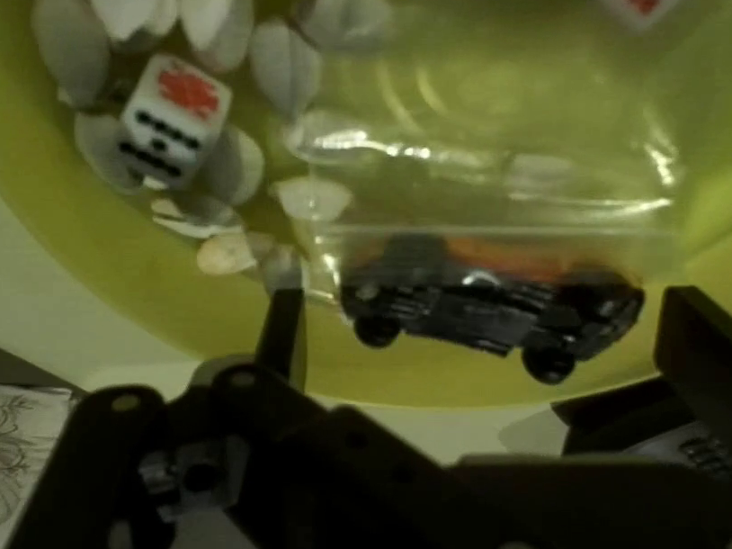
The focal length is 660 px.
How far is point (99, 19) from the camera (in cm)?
10.4
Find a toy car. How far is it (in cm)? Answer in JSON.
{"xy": [493, 297], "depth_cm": 14.4}
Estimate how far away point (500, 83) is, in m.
0.123
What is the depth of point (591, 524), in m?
0.084
